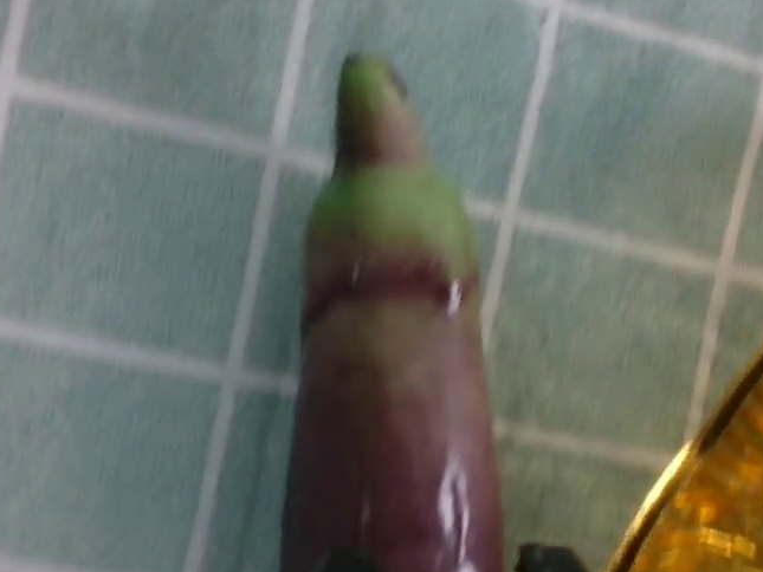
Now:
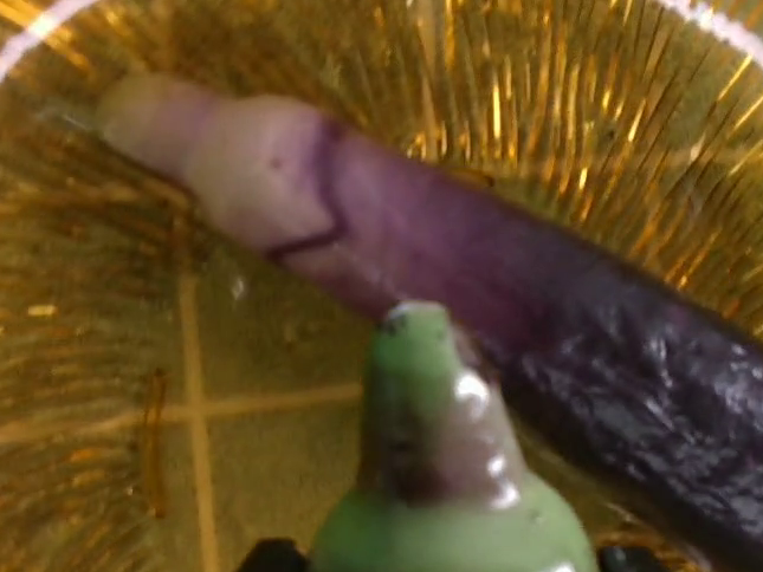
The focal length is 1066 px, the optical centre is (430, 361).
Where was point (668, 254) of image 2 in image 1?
out of view
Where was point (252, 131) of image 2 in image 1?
out of view
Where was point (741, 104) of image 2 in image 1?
out of view
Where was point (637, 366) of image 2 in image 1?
out of view
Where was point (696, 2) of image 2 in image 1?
out of view
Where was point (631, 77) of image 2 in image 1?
out of view
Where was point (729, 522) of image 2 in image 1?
out of view
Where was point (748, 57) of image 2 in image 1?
out of view
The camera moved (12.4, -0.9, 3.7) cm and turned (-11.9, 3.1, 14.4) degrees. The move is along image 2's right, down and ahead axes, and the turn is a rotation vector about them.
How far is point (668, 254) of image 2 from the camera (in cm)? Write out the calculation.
Match in image 1: out of view, so can't triangulate
Depth by eye ≈ 22.4 cm
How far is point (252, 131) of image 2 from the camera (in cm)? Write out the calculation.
Match in image 1: out of view, so can't triangulate
Depth by eye ≈ 17.0 cm
